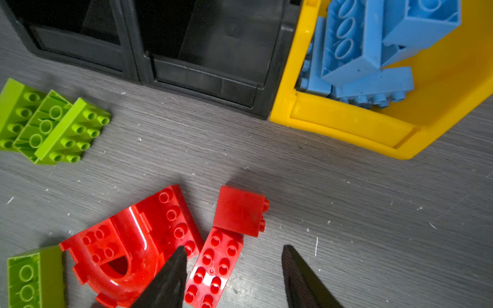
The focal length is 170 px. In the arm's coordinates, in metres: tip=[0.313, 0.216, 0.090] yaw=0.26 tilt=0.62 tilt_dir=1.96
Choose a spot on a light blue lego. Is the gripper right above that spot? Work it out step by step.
Light blue lego: pixel (351, 59)
Going straight down, the gripper lands at: (245, 230)
Gap right in the picture ≈ 0.077 m
Gap up in the picture ≈ 0.117 m
Picture right, in the arm's axes = (cos(yaw), sin(yaw)) = (cos(0.26), sin(0.26)) = (0.966, 0.257)
Picture up, in the arm's axes = (-sin(yaw), cos(yaw)) = (-0.257, 0.966)
Move = gap right × picture right + gap up × picture up = 0.077 × (0.966, 0.257) + 0.117 × (-0.257, 0.966) = (0.044, 0.133) m
Target = tip + move = (0.313, 0.216) + (0.044, 0.133) = (0.357, 0.349) m
Length of the move = √(0.044² + 0.133²) = 0.140 m
Lined up (within 0.02 m)? 0.140 ≥ 0.02, so no
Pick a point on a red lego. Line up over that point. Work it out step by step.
Red lego: pixel (223, 246)
Going straight down, the gripper lands at: (245, 230)
Gap right in the picture ≈ -0.020 m
Gap up in the picture ≈ -0.015 m
Picture right, in the arm's axes = (cos(yaw), sin(yaw)) = (cos(0.26), sin(0.26)) = (0.966, 0.257)
Picture up, in the arm's axes = (-sin(yaw), cos(yaw)) = (-0.257, 0.966)
Move = gap right × picture right + gap up × picture up = -0.020 × (0.966, 0.257) + (-0.015) × (-0.257, 0.966) = (-0.015, -0.020) m
Target = tip + move = (0.313, 0.216) + (-0.015, -0.020) = (0.298, 0.196) m
Length of the move = √((-0.015)² + (-0.020)²) = 0.025 m
Lined up already (within 0.02 m)? 0.025 ≥ 0.02, so no
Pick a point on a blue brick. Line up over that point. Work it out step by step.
Blue brick: pixel (391, 82)
Going straight down, the gripper lands at: (245, 230)
Gap right in the picture ≈ 0.121 m
Gap up in the picture ≈ 0.113 m
Picture right, in the arm's axes = (cos(yaw), sin(yaw)) = (cos(0.26), sin(0.26)) = (0.966, 0.257)
Picture up, in the arm's axes = (-sin(yaw), cos(yaw)) = (-0.257, 0.966)
Move = gap right × picture right + gap up × picture up = 0.121 × (0.966, 0.257) + 0.113 × (-0.257, 0.966) = (0.088, 0.140) m
Target = tip + move = (0.313, 0.216) + (0.088, 0.140) = (0.401, 0.356) m
Length of the move = √(0.088² + 0.140²) = 0.165 m
Lined up already (within 0.02 m)? 0.165 ≥ 0.02, so no
